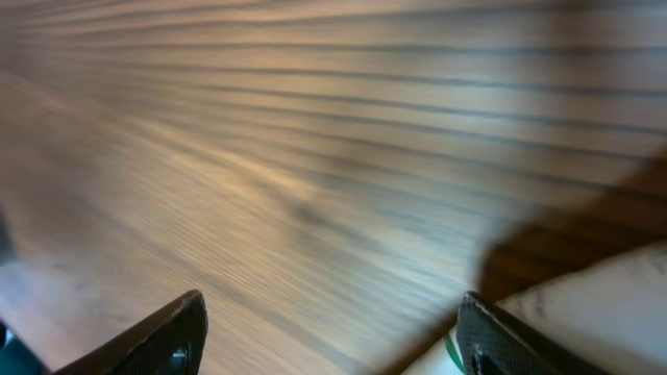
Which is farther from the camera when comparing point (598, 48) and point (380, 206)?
point (380, 206)

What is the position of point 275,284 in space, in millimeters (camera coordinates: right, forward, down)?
(-25, 152, 44)

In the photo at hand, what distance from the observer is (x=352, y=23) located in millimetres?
96

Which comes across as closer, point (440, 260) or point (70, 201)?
point (440, 260)

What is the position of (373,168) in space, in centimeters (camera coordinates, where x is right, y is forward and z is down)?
(1.4, 10.7, -0.6)

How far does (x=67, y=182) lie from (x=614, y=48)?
28.9 cm

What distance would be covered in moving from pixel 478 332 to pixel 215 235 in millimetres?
123

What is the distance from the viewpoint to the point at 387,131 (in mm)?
101

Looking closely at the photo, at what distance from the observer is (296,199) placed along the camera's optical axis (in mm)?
128

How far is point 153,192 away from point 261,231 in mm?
73

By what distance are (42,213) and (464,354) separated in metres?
0.328

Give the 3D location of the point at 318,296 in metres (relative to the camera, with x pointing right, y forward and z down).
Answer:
(-0.005, 0.140, 0.046)

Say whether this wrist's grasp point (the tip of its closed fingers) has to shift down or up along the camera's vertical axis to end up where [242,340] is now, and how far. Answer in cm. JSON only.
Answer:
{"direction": "down", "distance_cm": 4.9}

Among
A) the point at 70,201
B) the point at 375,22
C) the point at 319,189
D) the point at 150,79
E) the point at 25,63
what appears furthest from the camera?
the point at 70,201

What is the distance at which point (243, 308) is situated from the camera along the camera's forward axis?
0.562 ft

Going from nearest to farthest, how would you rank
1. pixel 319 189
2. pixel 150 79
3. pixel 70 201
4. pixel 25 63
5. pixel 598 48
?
pixel 598 48 < pixel 319 189 < pixel 150 79 < pixel 25 63 < pixel 70 201

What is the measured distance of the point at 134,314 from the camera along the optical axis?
24.5cm

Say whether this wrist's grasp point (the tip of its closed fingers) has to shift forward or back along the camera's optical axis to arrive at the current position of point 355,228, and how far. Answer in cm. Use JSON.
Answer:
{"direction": "forward", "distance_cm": 2.4}

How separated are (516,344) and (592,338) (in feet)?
0.121

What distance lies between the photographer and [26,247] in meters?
0.327

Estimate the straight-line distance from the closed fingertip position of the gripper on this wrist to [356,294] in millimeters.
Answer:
36

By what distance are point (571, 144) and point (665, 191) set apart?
0.020 meters

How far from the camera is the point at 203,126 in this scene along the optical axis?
141mm

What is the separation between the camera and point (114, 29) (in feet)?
0.493

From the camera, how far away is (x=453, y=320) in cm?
11.1

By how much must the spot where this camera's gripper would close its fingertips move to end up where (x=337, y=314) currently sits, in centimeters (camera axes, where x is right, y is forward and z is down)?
(0.3, 4.3, 1.7)
